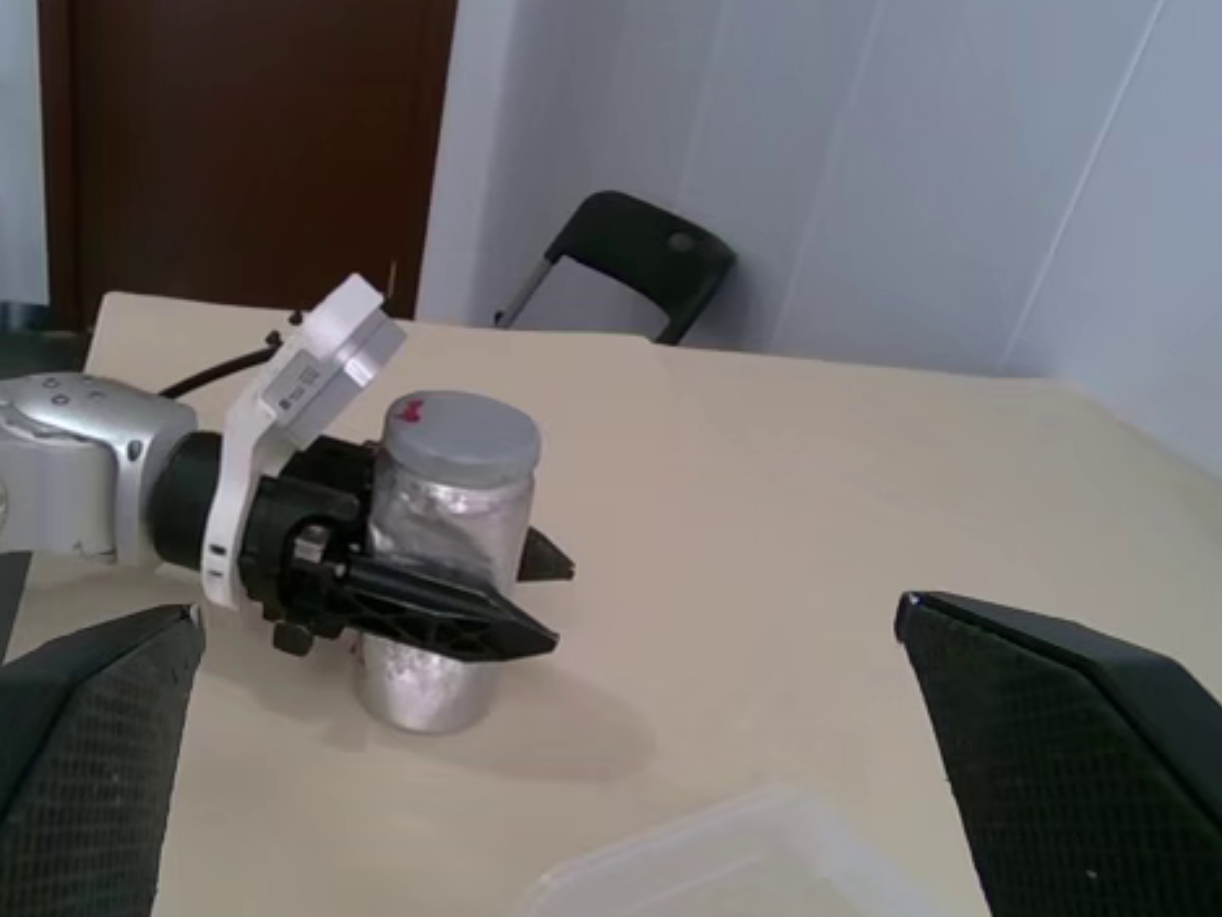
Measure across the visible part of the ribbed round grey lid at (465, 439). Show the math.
Physical size ~ 4.9 cm
Edges: (384, 433), (540, 446)
Apparent size = sqrt((540 - 384)**2 + (446 - 433)**2) = 157 px
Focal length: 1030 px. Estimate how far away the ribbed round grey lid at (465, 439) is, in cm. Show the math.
Depth = focal length * physical size / apparent size = 1030 * 4.9 / 157 = 32.1 cm
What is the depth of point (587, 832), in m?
0.326
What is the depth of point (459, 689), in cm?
35.2
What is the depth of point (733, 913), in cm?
30.6
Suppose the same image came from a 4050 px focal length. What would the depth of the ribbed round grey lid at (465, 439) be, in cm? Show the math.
Depth = focal length * physical size / apparent size = 4050 * 4.9 / 157 = 126.4 cm
